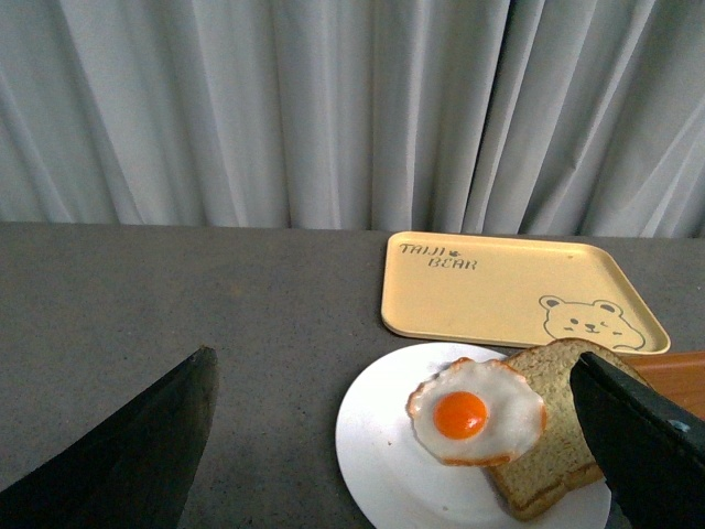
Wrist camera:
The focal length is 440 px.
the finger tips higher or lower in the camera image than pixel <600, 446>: higher
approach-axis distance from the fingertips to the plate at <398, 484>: 12.8 centimeters
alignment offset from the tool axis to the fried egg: right: 9.2 centimeters, then down: 20.6 centimeters
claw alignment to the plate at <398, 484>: right: 2.6 centimeters, then down: 23.5 centimeters
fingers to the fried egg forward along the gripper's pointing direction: 16.7 centimeters
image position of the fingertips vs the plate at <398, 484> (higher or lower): higher
